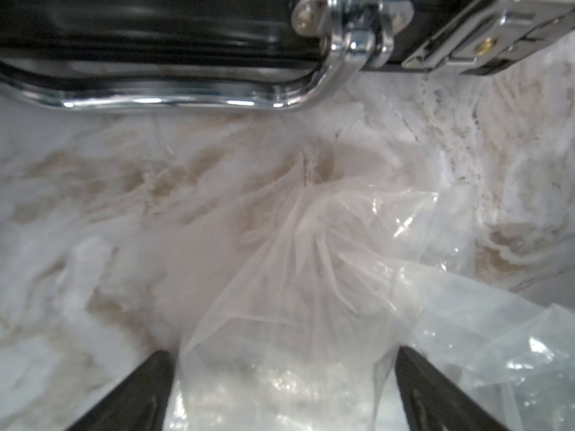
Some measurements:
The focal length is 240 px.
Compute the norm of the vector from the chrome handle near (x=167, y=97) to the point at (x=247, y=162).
3 cm.
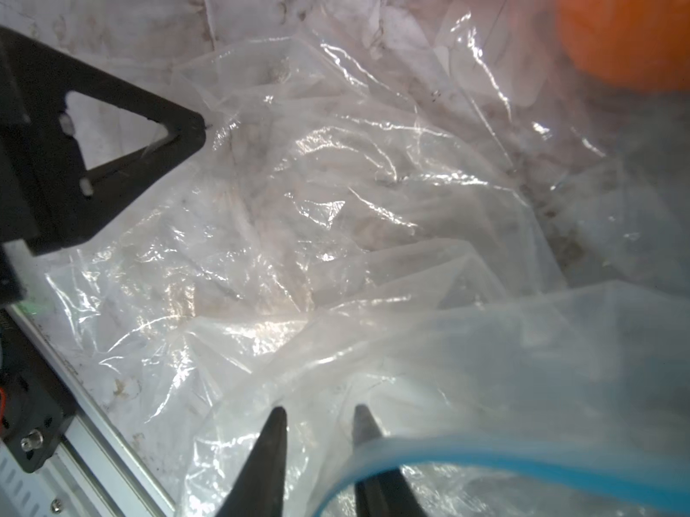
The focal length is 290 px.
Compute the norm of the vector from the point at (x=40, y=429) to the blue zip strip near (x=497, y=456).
31 cm.
